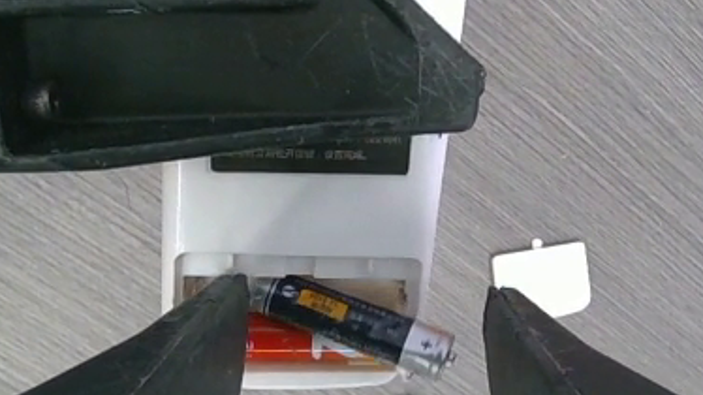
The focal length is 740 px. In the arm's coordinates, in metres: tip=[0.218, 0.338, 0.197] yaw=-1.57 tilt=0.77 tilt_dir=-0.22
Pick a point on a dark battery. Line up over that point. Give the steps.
Dark battery: at (393, 337)
Going straight down, the gripper lands at: (362, 295)
Error right in the picture ~ 0.006 m
Error up in the picture ~ -0.008 m
Picture right, in the arm's axes = (cos(yaw), sin(yaw)) = (cos(-1.57), sin(-1.57)) = (0.001, -1.000)
Picture up, in the arm's axes = (-sin(yaw), cos(yaw)) = (1.000, 0.001)
Move = error right * picture right + error up * picture up = 0.006 * (0.001, -1.000) + (-0.008) * (1.000, 0.001) = (-0.008, -0.006) m
Target = tip + move = (0.218, 0.338) + (-0.008, -0.006) = (0.210, 0.332) m
Length of the move = sqrt((-0.008)**2 + (-0.006)**2) = 0.010 m
Lined up already (within 0.02 m)? 0.010 < 0.02, so yes
